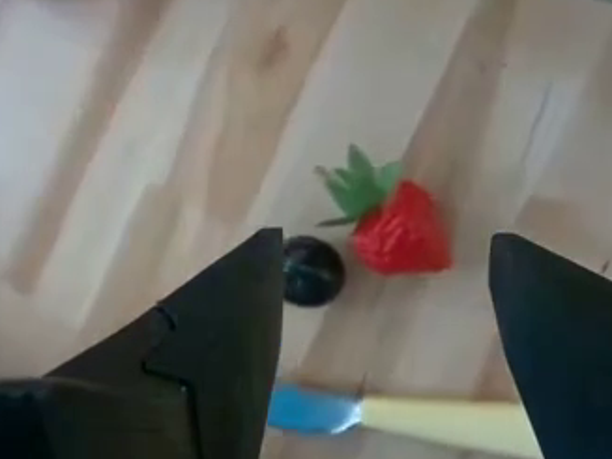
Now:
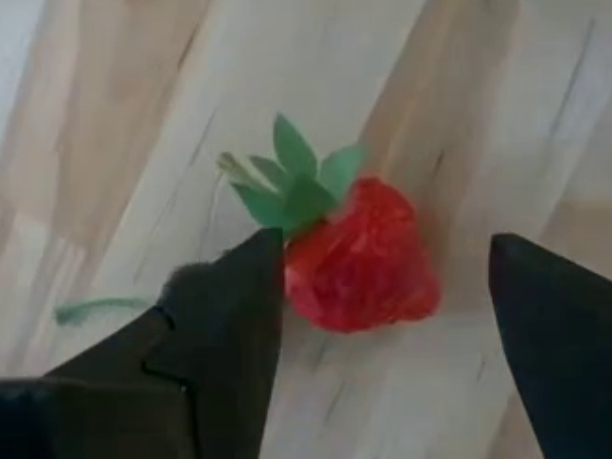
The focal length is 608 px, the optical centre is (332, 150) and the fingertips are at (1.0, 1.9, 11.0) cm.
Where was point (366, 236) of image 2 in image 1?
[404, 216]
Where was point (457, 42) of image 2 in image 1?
[463, 96]
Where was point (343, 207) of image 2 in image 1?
[390, 198]
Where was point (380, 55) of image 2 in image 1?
[415, 104]
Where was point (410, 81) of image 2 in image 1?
[434, 121]
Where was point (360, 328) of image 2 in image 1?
[402, 274]
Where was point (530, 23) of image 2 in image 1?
[508, 85]
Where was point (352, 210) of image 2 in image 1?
[396, 200]
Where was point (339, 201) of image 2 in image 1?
[388, 194]
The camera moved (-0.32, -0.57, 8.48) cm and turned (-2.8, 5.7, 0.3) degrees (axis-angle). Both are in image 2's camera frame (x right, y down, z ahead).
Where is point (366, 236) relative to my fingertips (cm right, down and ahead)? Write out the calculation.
Same point in image 1: (404, 216)
Lens distortion: small
Corrected for the turn = (404, 216) rotated by (2.8, -5.7, -0.3) degrees = (343, 185)
Parallax in y = 185 − 236 = -51 px
Pixels from centre = 185 − 150 = 35 px
Depth = (focal length × move down − pixels from centre × move ahead) / parallax = (608 × (-0.57) − 35 × 8.48) / (-51) = (-346.56 − 296.8) / (-51) = -643.36 / (-51) = 12.6 cm
Right of the camera = (x − centre x) × depth / focal length = (366 − 332) × 12.6 / 608 = 0.7 cm
Down from the camera = (y − centre y) × depth / focal length = (236 − 150) × 12.6 / 608 = 1.8 cm
From the fingertips = (right, down, depth) − fingertips = (0.7, 1.8, 12.6) − (1.0, 1.9, 11.0) = (-0.3, -0.1, 1.6) cm
Is that point where the fingertips would close? no
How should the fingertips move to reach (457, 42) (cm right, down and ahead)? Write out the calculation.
Same point in image 1: (463, 96)
Lens distortion: small
Corrected for the turn = (463, 96) rotated by (2.8, -5.7, -0.3) degrees = (401, 66)
Parallax in x = 401 − 457 = -56 px
Pixels from centre = 401 − 332 = 69 px
Depth = (focal length × move right − pixels from centre × move ahead) / parallax = (608 × (-0.32) − 69 × 8.48) / (-56) = (-194.56 − 585.12) / (-56) = -779.68 / (-56) = 13.9 cm
Right of the camera = (x − centre x) × depth / focal length = (457 − 332) × 13.9 / 608 = 2.9 cm
Down from the camera = (y − centre y) × depth / focal length = (42 − 150) × 13.9 / 608 = -2.5 cm
From the fingertips = (right, down, depth) − fingertips = (2.9, -2.5, 13.9) − (1.0, 1.9, 11.0) = (1.9, -4.4, 2.9) cm
Is that point where the fingertips would close? no
